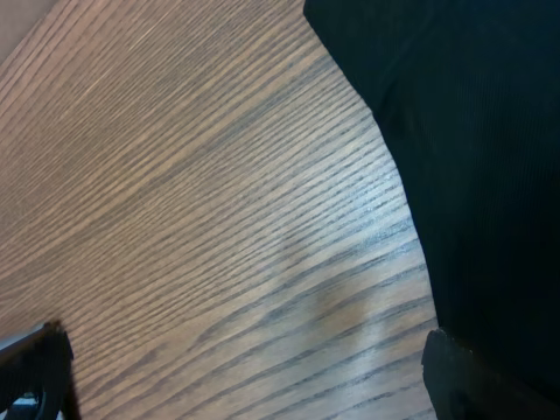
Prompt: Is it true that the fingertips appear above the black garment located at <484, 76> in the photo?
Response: No.

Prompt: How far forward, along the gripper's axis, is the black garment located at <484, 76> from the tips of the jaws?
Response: Something like 8.1 cm.

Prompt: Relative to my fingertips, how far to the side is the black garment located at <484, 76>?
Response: Roughly 9.1 cm right for the black garment located at <484, 76>.

